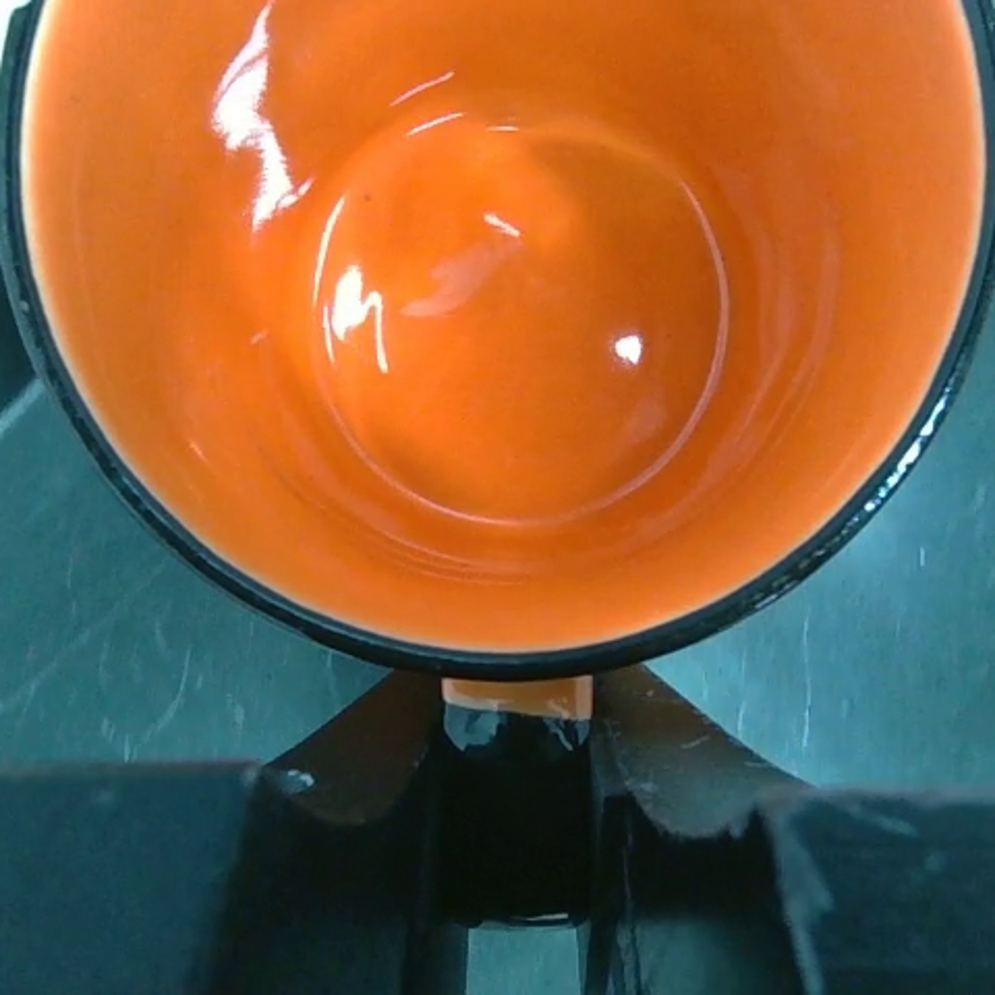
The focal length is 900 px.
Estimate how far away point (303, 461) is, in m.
0.12
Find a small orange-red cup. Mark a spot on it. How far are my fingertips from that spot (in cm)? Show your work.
Where the fingertips would meet: at (524, 614), depth ≈ 14.9 cm
Small orange-red cup: at (500, 278), depth ≈ 14.3 cm
Forward = object depth - fingertip depth = 14.3 - 14.9 = -0.6 cm
Right of the fingertips ≈ -0.4 cm
Down from the fingertips ≈ -5.4 cm
Distance = sqrt(forward^2 + right^2 + down^2) = sqrt((-0.6)^2 + (-0.4)^2 + (-5.4)^2) = 5.4 cm
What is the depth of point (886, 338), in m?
0.09
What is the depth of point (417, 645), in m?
0.08
